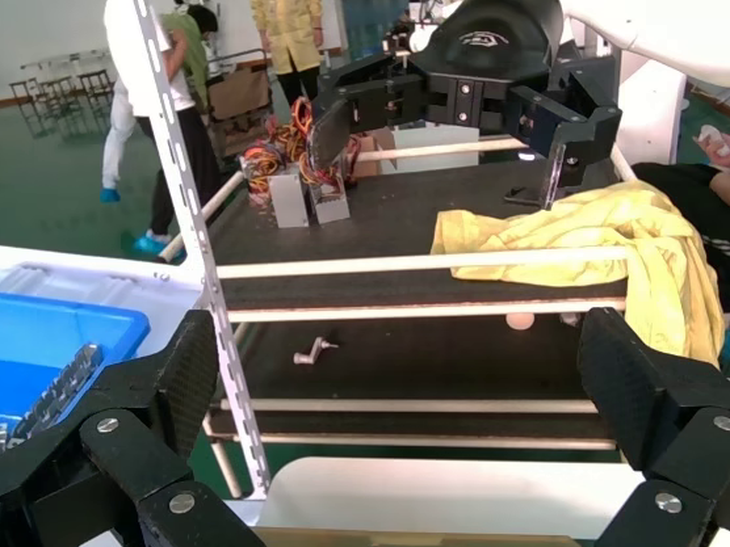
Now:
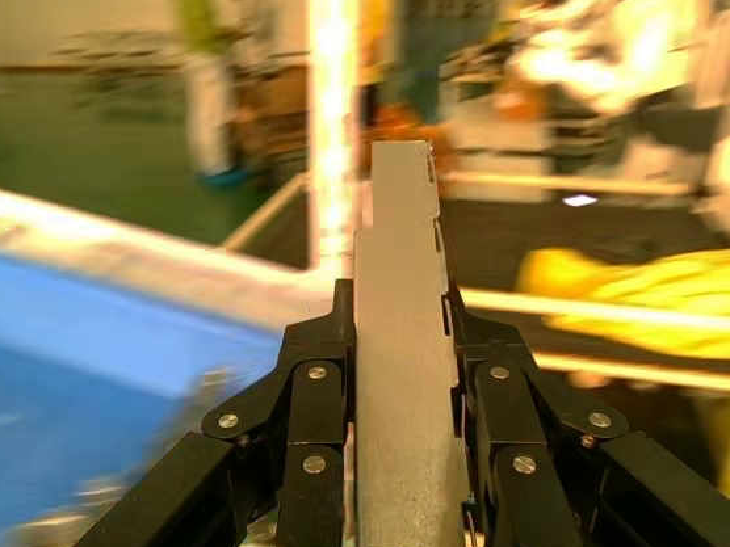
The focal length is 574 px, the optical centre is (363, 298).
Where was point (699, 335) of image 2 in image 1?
[573, 266]
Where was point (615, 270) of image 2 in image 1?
[508, 220]
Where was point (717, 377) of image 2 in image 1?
[597, 300]
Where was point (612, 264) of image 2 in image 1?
[513, 215]
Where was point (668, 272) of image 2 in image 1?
[547, 215]
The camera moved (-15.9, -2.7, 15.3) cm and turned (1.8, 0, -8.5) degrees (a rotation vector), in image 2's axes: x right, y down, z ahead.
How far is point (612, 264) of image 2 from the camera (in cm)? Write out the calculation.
Match in image 1: (513, 215)
Lens distortion: small
With the camera's turn undone = (513, 215) rotated by (-1.8, 0, 8.5) degrees = (522, 256)
Shift in x = 522 - 612 = -90 px
Pixels from centre = 522 - 363 = 159 px
Depth = (focal length · move right - pixels from centre · move ahead) / shift = (574 · (-15.9) - 159 · 15.3) / (-90) = (-9126.6 - 2432.7) / (-90) = -11559.3 / (-90) = 128.4 cm
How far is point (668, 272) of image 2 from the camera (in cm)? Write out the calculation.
Match in image 1: (547, 215)
Lens distortion: small
With the camera's turn undone = (547, 215) rotated by (-1.8, 0, 8.5) degrees = (555, 261)
Shift in x = 555 - 668 = -113 px
Pixels from centre = 555 - 363 = 192 px
Depth = (focal length · move right - pixels from centre · move ahead) / shift = (574 · (-15.9) - 192 · 15.3) / (-113) = (-9126.6 - 2937.6) / (-113) = -12064.2 / (-113) = 106.8 cm
